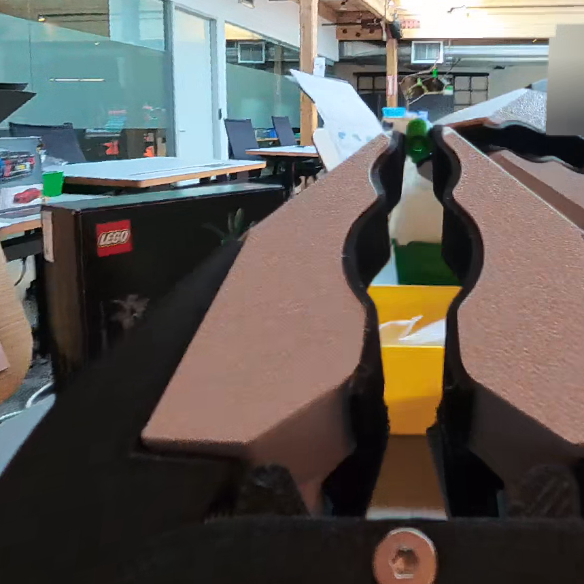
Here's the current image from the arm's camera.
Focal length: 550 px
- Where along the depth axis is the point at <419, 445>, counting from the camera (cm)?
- Its depth is about 58.5 centimeters.
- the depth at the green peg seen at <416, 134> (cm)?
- 13.1 centimeters or so.
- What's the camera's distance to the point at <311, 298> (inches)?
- It's 3.4 inches away.
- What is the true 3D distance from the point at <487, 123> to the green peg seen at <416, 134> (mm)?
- It's about 44 millimeters.
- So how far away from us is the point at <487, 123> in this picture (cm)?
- 15.9 centimeters, roughly.
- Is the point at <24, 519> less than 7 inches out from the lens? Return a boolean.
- true
